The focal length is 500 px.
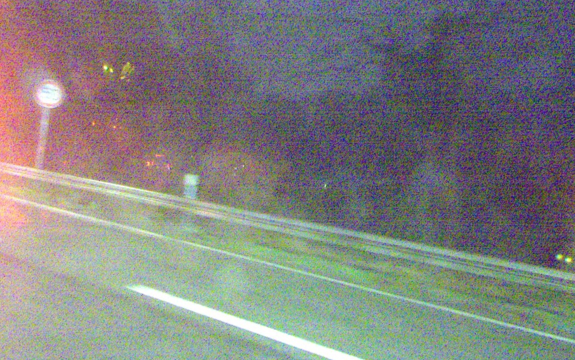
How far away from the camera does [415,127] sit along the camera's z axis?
673 inches

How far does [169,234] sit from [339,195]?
14.2 metres

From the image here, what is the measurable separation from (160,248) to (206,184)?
5908mm

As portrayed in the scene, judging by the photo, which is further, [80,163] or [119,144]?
[119,144]

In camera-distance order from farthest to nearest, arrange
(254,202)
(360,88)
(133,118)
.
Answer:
(133,118) > (360,88) > (254,202)

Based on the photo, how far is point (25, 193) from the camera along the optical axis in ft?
45.7

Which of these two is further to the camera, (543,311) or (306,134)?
(306,134)

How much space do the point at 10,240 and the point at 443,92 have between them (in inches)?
517

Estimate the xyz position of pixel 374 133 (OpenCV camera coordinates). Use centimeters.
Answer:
(317, -162, 1819)

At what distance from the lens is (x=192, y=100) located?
1793cm

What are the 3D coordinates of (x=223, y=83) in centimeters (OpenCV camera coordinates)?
(-220, -318, 1746)

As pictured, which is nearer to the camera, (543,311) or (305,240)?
(543,311)

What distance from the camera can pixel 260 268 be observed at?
8.98m

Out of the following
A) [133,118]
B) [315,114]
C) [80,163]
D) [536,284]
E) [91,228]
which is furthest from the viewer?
[133,118]

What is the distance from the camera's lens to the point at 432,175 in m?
15.4

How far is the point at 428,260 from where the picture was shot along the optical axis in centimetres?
809

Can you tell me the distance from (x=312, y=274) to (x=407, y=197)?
10.2m

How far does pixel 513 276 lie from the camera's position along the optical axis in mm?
7406

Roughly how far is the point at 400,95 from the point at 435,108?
144 centimetres

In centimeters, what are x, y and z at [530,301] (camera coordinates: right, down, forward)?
(406, 195, 822)

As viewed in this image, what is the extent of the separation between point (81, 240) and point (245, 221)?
3054mm

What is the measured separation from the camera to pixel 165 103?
1782cm

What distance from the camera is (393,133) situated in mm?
17522
